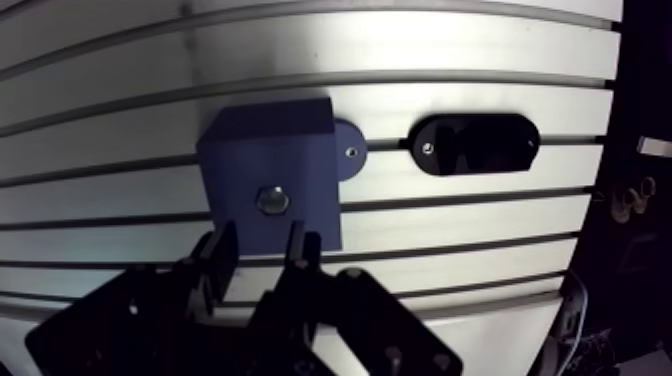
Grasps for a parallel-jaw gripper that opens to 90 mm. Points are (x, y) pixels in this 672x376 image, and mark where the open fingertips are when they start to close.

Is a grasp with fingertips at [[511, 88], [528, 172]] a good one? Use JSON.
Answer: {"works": true}

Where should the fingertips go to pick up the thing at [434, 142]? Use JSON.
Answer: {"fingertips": [[469, 94], [489, 184]]}

